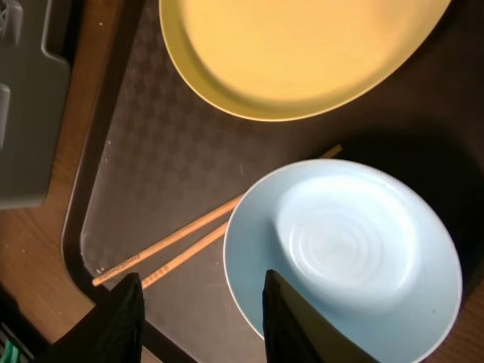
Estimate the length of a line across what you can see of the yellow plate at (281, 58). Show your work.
Real size ~ 15.2 cm
Edge pixels: (172, 60), (404, 60)
Size in pixels = 404 - 172 = 232 px
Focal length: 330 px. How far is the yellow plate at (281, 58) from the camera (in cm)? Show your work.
Depth = focal length * real size / size in pixels = 330 * 15.2 / 232 = 21.6 cm
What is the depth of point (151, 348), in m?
0.297
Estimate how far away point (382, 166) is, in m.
0.201
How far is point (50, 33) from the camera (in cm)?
30.7
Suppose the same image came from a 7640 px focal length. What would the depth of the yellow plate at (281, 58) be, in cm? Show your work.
Depth = focal length * real size / size in pixels = 7640 * 15.2 / 232 = 500.6 cm
